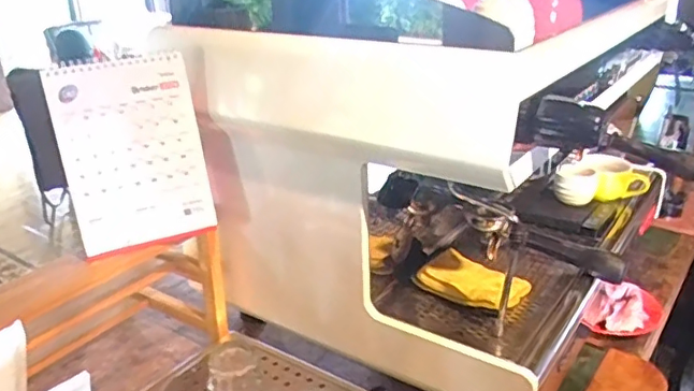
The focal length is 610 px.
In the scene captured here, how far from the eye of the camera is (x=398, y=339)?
0.683 m

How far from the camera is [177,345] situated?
869 mm

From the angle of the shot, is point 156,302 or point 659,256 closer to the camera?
point 156,302

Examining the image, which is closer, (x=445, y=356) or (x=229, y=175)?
(x=445, y=356)

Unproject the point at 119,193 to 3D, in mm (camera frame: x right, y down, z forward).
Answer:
(-253, -2, 679)

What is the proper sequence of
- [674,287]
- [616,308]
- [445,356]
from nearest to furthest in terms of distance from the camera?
[445,356] → [616,308] → [674,287]

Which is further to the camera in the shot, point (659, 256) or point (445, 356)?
point (659, 256)

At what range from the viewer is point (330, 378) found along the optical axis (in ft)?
2.429

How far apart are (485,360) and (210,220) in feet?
1.151

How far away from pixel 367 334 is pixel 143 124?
13.73 inches

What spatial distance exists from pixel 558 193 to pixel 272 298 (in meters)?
0.455

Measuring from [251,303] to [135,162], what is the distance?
0.250 meters

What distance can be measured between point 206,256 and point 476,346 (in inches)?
14.36

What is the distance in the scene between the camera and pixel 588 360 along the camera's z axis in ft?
2.711

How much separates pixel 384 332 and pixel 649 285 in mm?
569

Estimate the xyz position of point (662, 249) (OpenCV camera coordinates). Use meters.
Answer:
(0.571, 0.098, 1.102)

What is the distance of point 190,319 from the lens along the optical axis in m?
0.857

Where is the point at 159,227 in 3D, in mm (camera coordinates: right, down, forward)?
(-216, 37, 703)

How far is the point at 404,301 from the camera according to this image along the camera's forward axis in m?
0.744

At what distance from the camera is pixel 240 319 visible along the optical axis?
2.974 feet

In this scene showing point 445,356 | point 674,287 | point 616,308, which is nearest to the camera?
point 445,356

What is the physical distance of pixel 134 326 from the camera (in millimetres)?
918

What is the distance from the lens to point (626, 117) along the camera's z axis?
100.6cm
